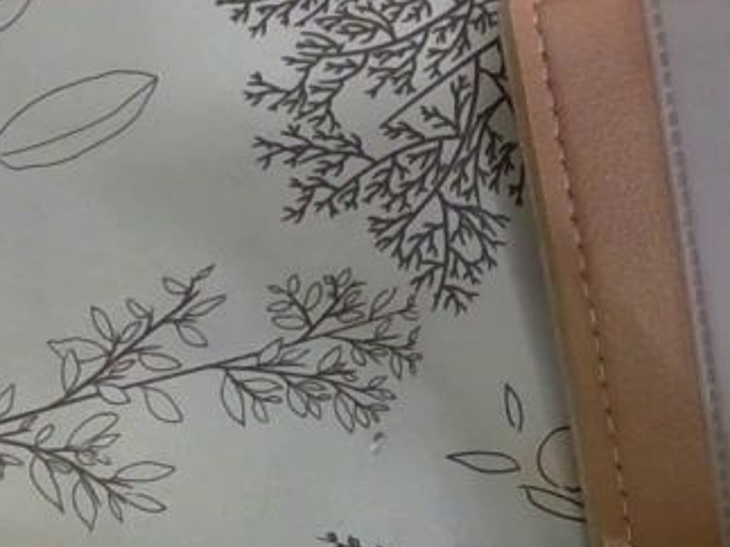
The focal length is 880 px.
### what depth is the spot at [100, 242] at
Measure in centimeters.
9.9 cm

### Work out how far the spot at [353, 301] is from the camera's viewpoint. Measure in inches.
3.9 in

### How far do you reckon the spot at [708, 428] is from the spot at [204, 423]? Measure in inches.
2.1 in

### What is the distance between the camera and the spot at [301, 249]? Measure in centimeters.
10.0 cm

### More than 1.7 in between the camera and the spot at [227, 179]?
yep

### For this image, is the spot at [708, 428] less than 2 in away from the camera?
nope

